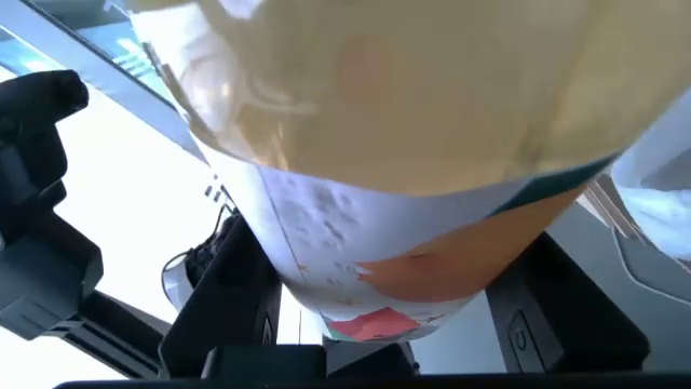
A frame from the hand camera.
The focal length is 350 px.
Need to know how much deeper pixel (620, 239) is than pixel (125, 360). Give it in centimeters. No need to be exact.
77 centimeters
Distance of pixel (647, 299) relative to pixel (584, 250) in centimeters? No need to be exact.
26 centimeters
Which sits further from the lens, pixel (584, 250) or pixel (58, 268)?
Pixel (584, 250)
